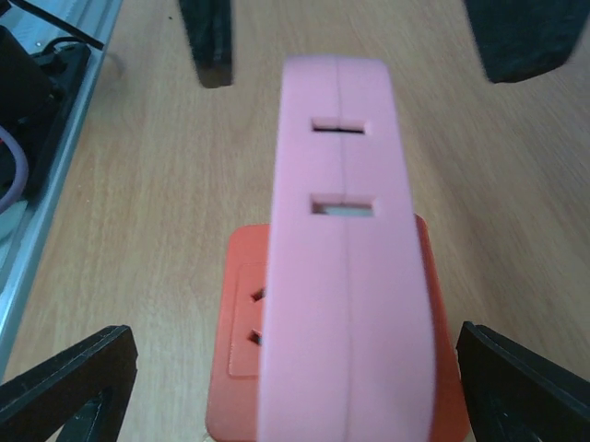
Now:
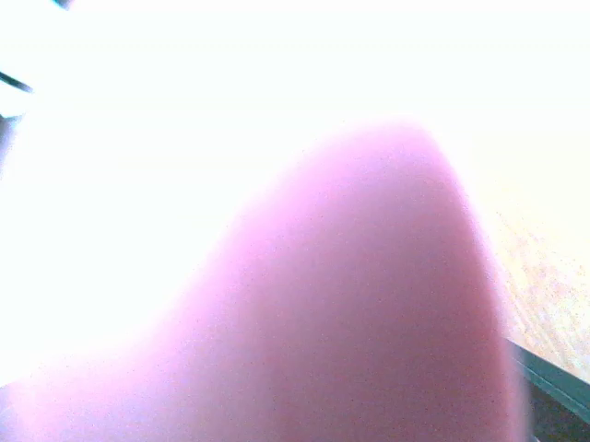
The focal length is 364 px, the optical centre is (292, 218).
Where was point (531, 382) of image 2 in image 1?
on the gripper
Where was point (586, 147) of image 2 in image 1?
out of view
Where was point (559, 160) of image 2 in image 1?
out of view
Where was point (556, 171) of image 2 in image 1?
out of view
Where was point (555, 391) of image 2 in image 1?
on the gripper
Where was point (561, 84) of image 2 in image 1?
out of view
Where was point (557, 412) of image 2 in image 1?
on the gripper
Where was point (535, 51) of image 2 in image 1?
out of view
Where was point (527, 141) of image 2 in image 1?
out of view
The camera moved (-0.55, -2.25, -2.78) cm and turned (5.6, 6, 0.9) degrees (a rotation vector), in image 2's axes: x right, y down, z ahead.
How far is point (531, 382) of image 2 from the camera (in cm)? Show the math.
Match in image 1: it moves with the camera, so can't triangulate
Depth by eye ≈ 6.6 cm
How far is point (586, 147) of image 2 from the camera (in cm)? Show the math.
Match in image 1: out of view, so can't triangulate
Depth by eye ≈ 29.1 cm
